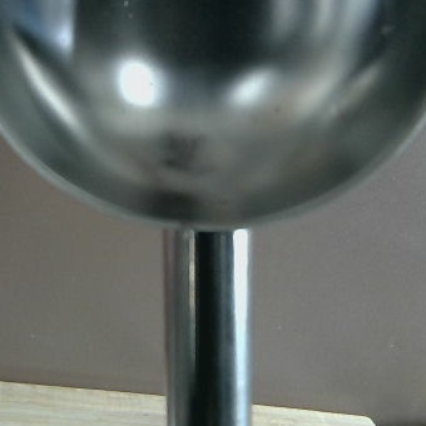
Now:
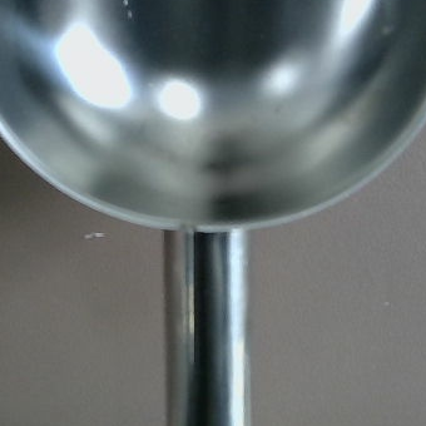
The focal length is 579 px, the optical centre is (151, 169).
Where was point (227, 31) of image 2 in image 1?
moved
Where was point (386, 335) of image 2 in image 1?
[275, 340]
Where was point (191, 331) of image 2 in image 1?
moved
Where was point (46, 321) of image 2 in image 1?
[132, 307]
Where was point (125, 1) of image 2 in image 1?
moved
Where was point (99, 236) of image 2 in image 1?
hidden
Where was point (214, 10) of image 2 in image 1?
moved
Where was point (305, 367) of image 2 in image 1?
hidden
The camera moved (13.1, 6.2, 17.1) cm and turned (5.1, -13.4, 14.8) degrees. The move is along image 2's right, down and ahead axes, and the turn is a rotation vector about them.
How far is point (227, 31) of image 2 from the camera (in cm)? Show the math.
In image 1: it moved, so can't triangulate
Estimated depth: about 13.0 cm
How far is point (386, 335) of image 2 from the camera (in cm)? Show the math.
In image 1: (275, 340)
Lens distortion: small
With the camera's turn undone = (275, 340) rotated by (-5.1, 13.4, -14.8) degrees = (486, 355)
Parallax in x = 486 - 386 = 100 px
Pixels from centre = 486 - 151 = 335 px
Depth = (focal length * move right - pixels from centre * move ahead) / parallax = (579 * 13.1 - 335 * 17.1) / 100 = (7584.9 - 5728.5) / 100 = 1856.4 / 100 = 18.6 cm
